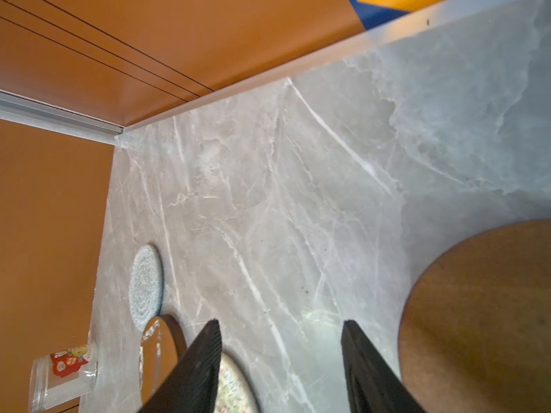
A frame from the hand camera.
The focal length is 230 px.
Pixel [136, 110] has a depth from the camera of 0.429 m.
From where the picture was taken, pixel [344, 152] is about 0.141 m away.
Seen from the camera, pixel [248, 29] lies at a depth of 0.183 m.
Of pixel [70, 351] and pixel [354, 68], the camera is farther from pixel [70, 351].
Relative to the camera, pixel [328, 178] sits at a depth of 0.147 m.
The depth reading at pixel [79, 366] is 0.451 m.
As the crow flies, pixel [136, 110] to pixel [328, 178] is 0.428 m.
